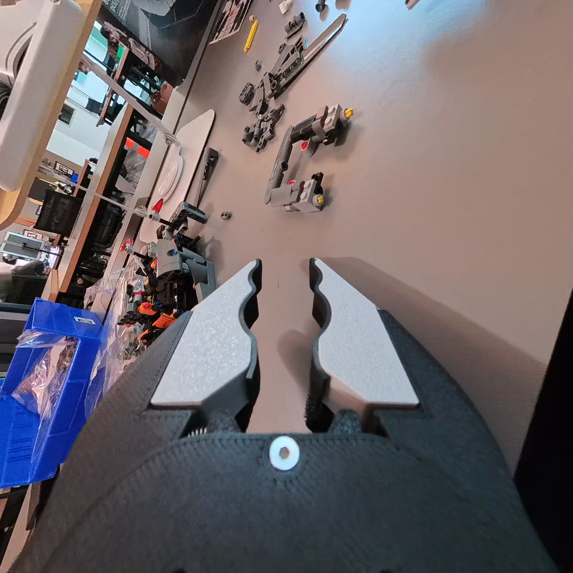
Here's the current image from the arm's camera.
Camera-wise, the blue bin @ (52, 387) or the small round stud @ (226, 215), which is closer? The small round stud
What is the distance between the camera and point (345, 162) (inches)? 6.5 in
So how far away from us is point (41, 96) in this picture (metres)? 0.259 m
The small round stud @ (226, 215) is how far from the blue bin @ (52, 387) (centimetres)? 39.4 cm
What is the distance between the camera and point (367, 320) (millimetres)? 89 mm
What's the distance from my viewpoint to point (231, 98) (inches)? 13.1 in
